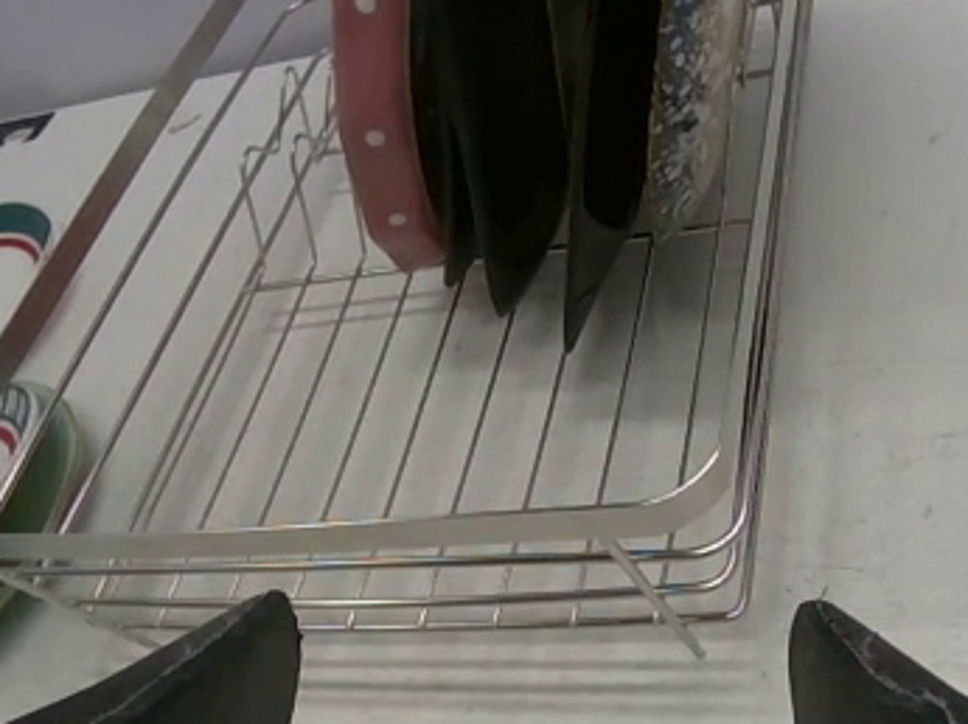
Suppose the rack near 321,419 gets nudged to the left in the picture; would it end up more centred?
no

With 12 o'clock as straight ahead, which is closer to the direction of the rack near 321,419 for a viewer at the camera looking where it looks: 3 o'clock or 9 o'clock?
9 o'clock

